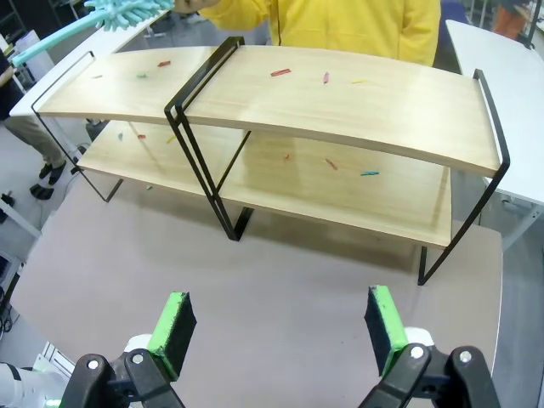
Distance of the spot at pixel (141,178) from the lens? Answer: 0.579 m
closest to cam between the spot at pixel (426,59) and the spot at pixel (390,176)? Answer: the spot at pixel (390,176)
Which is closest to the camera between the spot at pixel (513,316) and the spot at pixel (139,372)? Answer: the spot at pixel (139,372)
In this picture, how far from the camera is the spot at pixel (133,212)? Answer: 0.737 m
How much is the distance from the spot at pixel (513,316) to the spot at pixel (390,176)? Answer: 1.190 m
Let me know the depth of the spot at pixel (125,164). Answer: 0.611 m
